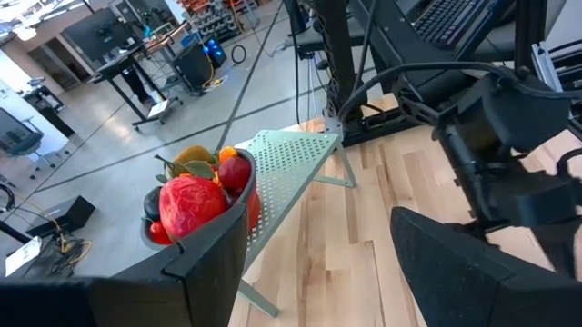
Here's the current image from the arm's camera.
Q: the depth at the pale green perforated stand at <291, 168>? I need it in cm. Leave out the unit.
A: 53.0
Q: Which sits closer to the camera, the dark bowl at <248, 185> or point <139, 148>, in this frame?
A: dark bowl at <248, 185>
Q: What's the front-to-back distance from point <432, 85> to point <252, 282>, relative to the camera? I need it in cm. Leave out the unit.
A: 22.0
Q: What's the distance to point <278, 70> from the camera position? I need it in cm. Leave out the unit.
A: 386.9
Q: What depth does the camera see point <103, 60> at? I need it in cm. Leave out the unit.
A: 358.7
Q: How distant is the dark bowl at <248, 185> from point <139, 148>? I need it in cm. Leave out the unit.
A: 397.3
